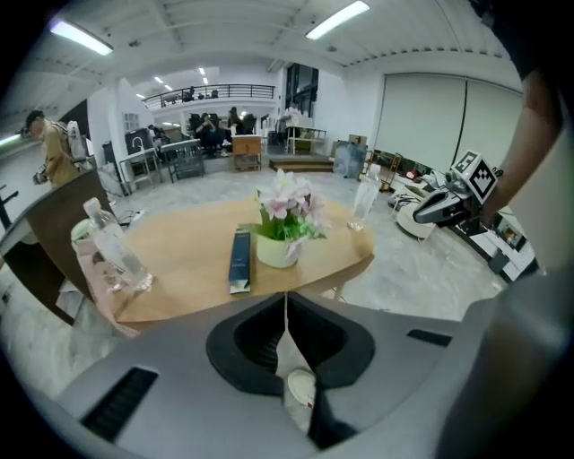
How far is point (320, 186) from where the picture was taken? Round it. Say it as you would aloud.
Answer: two hundred twenty-one centimetres
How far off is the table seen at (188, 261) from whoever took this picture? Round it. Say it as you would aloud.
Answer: thirty-one centimetres
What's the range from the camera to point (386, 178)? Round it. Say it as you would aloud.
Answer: two hundred twenty-nine centimetres
